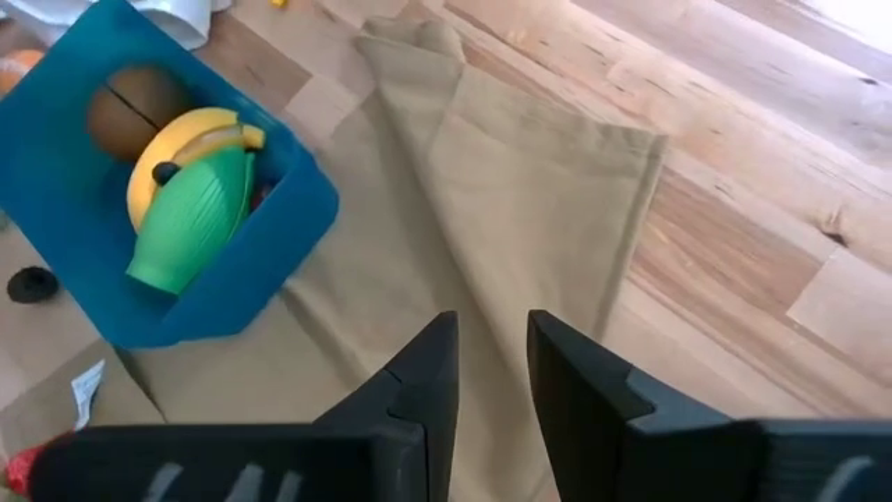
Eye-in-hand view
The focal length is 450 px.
**If this photo were turned upside down, would the small dark ball at (32,286) show up to the left or right of the banana at (205,130)?**
Right

**If someone accidentally deleted half the image and the banana at (205,130) survived, which half went, left or right?**
Right

**Which side of the image has the small dark ball at (32,286) in it, left or right?**
Left

**If a banner gradually covered the image from the top down, which of the banana at (205,130) or the small dark ball at (32,286) would be hidden first?**
The banana

